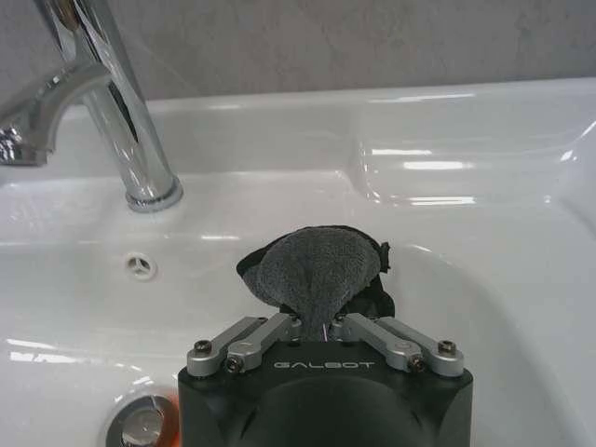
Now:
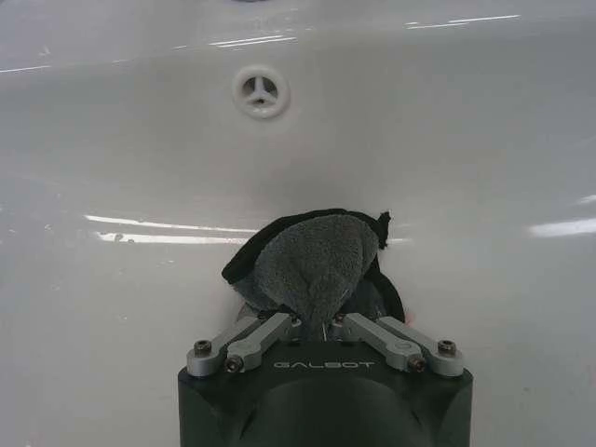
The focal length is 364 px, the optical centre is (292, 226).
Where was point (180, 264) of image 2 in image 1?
[75, 383]
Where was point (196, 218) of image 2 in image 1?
[94, 348]
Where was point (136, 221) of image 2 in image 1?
[49, 350]
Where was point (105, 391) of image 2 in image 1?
out of view
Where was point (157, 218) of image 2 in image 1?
[65, 348]
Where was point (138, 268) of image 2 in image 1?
[42, 387]
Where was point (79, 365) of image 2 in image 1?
out of view
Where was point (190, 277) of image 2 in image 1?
[81, 394]
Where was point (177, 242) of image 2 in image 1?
[77, 366]
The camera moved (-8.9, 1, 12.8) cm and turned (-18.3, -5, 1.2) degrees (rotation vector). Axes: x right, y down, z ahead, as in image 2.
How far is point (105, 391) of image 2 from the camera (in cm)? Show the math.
In image 1: out of view, so can't triangulate
Depth ≈ 22.9 cm
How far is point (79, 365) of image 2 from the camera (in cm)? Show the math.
In image 1: out of view, so can't triangulate
Depth ≈ 23.4 cm
